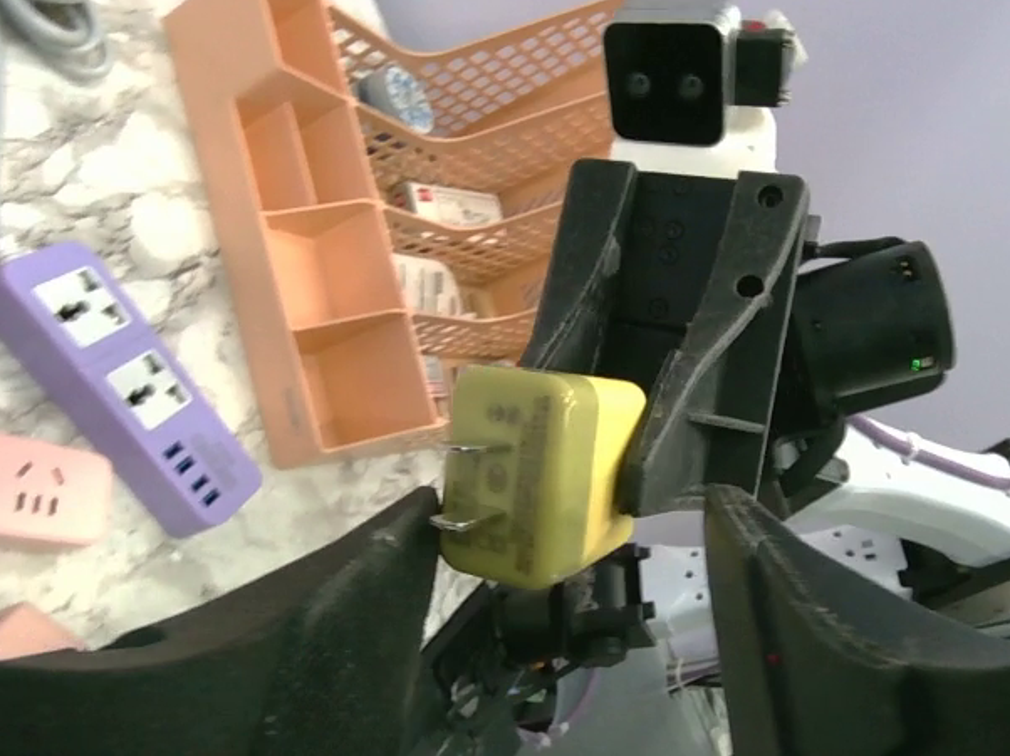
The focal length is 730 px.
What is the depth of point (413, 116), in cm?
61.8
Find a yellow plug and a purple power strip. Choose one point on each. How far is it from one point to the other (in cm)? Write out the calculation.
Yellow plug: pixel (529, 522), depth ≈ 13.8 cm
Purple power strip: pixel (54, 307), depth ≈ 34.2 cm
Difference across the image ≈ 25.8 cm
Depth difference = 34.2 - 13.8 = 20.4 cm
Straight-line distance = √(difference across the image² + depth difference²) = √(25.8² + 20.4²) = 32.9 cm
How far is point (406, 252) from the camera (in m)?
0.615
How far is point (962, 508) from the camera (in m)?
0.433
